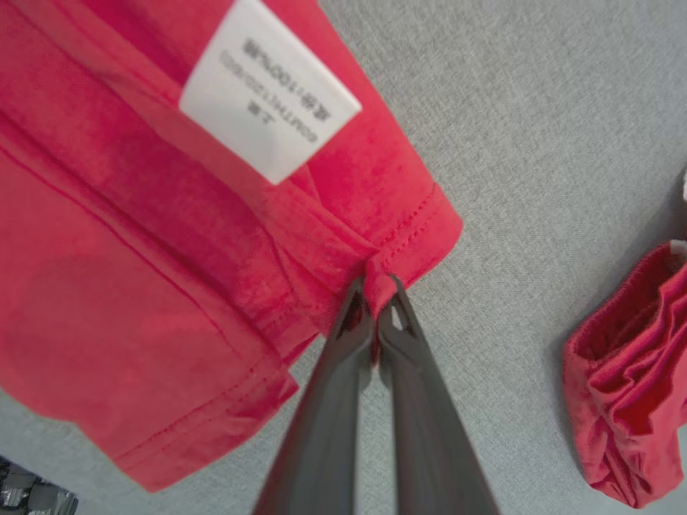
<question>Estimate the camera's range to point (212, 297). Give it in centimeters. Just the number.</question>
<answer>10.7</answer>
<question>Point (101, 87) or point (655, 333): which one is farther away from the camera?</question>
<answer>point (655, 333)</answer>
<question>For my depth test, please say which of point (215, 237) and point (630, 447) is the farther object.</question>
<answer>point (630, 447)</answer>
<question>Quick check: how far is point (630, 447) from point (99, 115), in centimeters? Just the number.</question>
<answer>24.5</answer>
